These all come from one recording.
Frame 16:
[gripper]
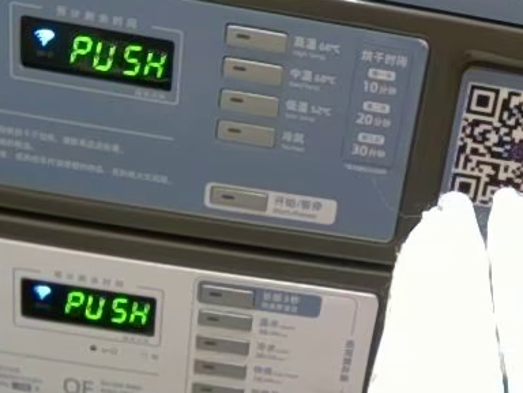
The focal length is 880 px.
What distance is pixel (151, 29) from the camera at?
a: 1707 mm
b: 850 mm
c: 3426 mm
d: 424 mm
d: 424 mm
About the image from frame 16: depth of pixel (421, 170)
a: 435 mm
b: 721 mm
a: 435 mm
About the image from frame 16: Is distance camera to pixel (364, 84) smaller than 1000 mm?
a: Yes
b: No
a: Yes
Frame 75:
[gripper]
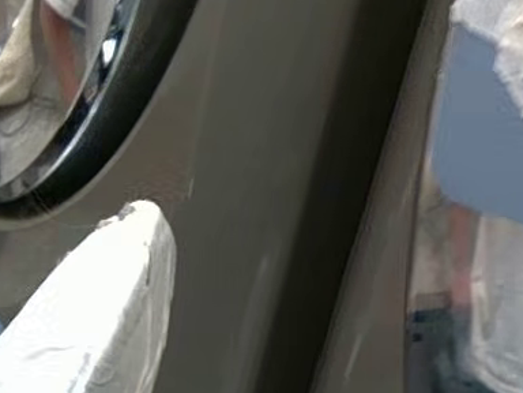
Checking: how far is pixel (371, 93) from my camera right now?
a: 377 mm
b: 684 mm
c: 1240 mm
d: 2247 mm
a: 377 mm
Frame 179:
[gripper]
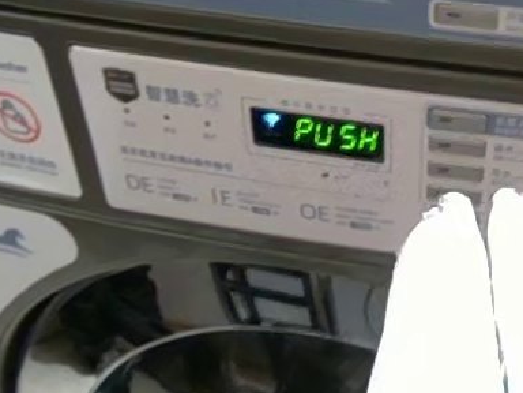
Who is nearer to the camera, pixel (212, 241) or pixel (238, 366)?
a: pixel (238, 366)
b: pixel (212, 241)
b: pixel (212, 241)
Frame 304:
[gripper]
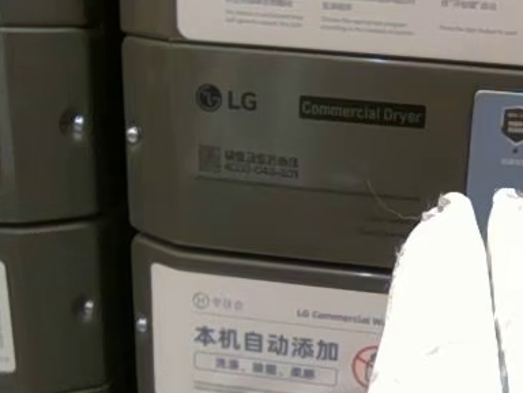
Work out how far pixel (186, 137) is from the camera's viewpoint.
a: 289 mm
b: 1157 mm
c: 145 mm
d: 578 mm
d: 578 mm
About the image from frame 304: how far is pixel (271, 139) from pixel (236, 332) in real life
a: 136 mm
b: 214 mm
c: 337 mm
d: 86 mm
a: 136 mm
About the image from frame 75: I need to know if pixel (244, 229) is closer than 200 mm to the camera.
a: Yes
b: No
b: No
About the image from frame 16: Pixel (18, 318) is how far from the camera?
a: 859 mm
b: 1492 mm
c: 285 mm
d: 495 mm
d: 495 mm
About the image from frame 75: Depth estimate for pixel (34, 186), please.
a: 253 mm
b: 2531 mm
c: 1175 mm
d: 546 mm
d: 546 mm
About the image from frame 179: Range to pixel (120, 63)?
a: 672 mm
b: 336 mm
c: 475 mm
c: 475 mm
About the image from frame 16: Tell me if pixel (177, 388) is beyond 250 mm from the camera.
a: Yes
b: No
a: Yes
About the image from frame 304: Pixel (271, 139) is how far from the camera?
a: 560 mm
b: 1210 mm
a: 560 mm
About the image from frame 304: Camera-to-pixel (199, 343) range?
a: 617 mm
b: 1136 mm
a: 617 mm
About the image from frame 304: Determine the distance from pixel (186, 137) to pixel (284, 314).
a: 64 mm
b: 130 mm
b: 130 mm
